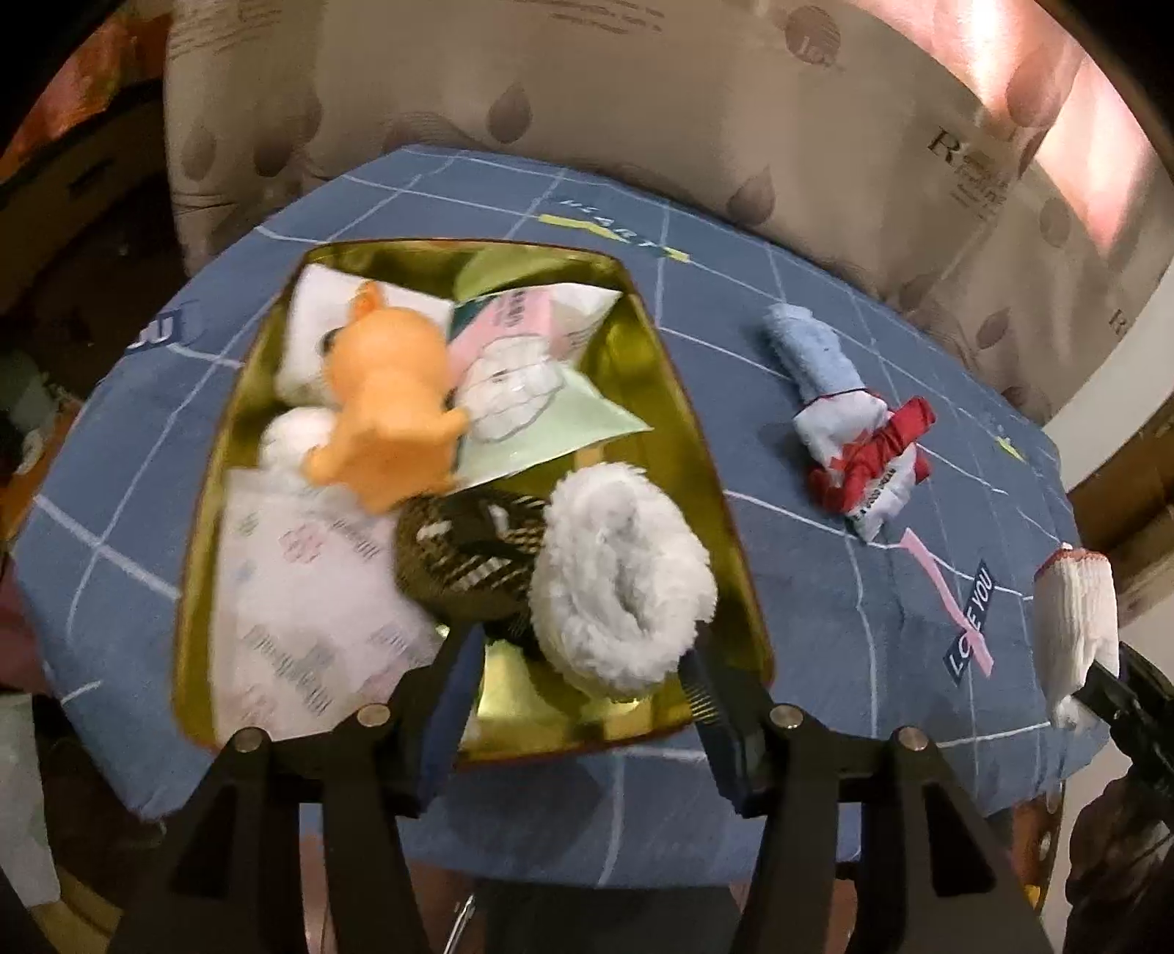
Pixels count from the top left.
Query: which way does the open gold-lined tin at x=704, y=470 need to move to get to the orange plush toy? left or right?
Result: Left.
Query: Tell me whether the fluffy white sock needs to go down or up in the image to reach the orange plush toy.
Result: Up.
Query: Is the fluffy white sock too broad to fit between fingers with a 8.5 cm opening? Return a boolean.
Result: False
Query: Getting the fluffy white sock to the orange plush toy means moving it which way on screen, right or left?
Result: Left.
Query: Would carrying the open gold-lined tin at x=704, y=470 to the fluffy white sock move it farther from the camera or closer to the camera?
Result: Closer.
